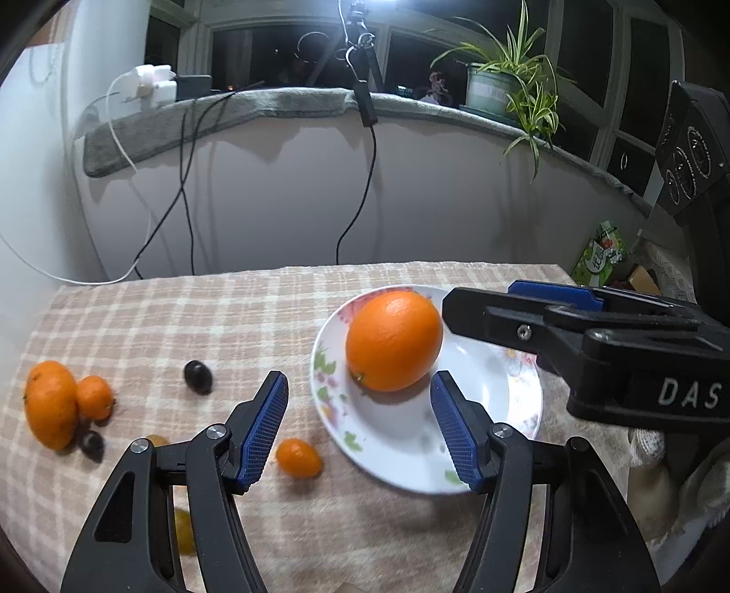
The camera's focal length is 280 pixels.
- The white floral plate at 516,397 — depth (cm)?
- The depth is 18.5 cm.
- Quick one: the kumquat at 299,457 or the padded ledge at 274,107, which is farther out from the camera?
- Farther: the padded ledge
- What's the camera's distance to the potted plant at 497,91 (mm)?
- I'd estimate 364 mm.
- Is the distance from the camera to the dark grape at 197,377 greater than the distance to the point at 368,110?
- no
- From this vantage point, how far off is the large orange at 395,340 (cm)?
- Depth: 17.0 cm.
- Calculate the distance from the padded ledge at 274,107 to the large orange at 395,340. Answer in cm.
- Around 32.4 cm.
